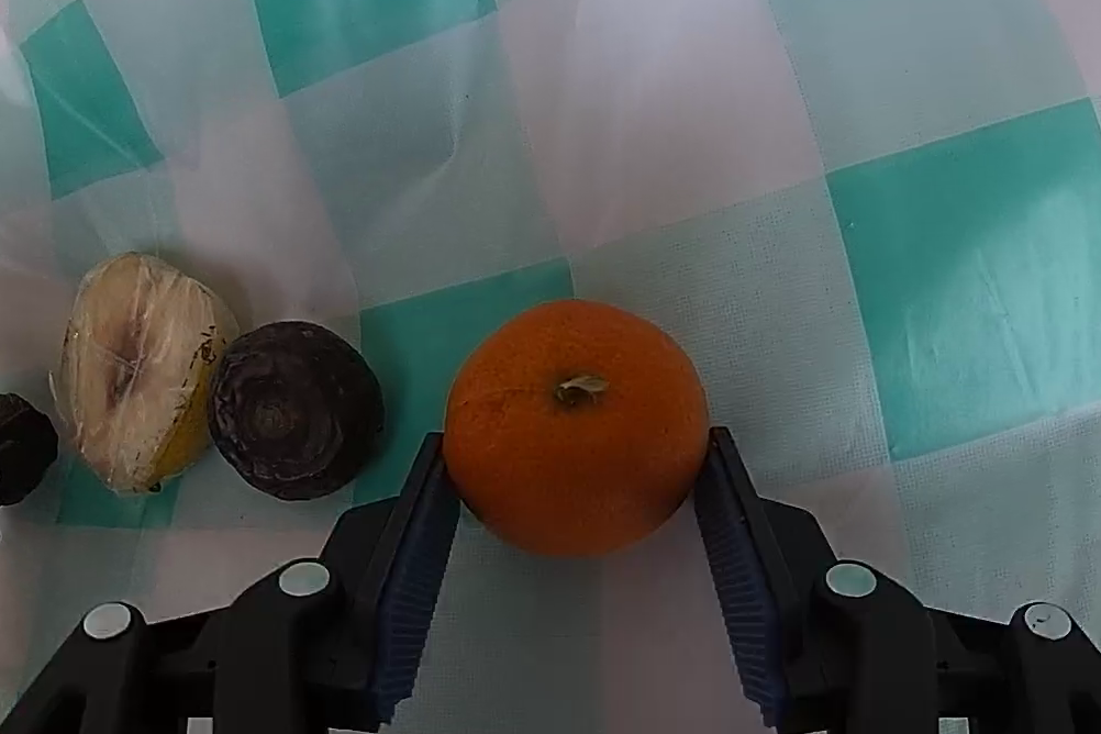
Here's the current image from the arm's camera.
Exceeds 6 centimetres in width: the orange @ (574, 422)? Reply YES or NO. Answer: NO
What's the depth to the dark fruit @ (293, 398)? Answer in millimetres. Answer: 134 millimetres
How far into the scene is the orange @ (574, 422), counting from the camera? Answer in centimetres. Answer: 9.6 centimetres
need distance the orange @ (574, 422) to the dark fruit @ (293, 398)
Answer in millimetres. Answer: 71 millimetres
